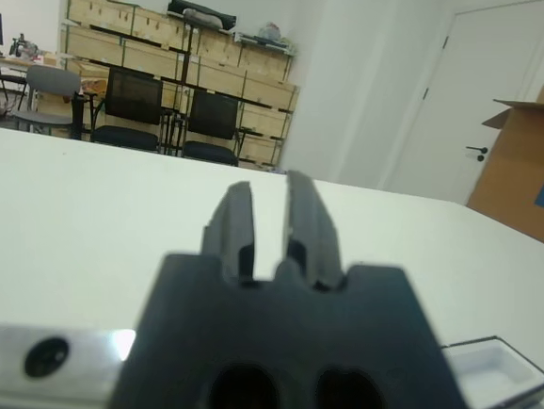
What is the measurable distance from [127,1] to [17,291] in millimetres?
3278

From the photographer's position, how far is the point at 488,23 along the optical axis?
2.158 m

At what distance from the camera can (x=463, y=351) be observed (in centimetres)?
20.4

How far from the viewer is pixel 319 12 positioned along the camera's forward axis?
2457 millimetres

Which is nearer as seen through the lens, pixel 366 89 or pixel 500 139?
pixel 500 139

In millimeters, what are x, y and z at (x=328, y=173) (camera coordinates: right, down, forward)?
(593, -319, 2917)

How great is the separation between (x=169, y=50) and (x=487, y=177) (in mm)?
2732

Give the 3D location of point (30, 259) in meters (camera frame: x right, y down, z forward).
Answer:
(-0.192, 0.044, 0.214)

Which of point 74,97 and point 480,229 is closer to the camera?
point 480,229

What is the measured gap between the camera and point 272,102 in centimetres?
264.5

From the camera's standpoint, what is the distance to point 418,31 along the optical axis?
2586 mm

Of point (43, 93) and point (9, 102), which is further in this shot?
point (9, 102)

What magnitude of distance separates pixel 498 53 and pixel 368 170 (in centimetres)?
134.5

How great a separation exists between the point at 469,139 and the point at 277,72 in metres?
1.792

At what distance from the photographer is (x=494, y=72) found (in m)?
2.068

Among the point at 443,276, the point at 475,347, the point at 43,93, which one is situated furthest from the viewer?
the point at 43,93

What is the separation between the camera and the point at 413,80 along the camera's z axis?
8.942 feet

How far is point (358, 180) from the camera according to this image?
2988 millimetres

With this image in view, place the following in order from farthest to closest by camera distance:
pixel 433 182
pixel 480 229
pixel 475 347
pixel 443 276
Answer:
pixel 433 182
pixel 480 229
pixel 443 276
pixel 475 347

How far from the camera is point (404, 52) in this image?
103.42 inches

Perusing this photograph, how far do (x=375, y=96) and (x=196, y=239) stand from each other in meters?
2.860

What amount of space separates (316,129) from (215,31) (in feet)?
4.267

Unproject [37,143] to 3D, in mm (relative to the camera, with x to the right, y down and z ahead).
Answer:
(-422, -109, 487)
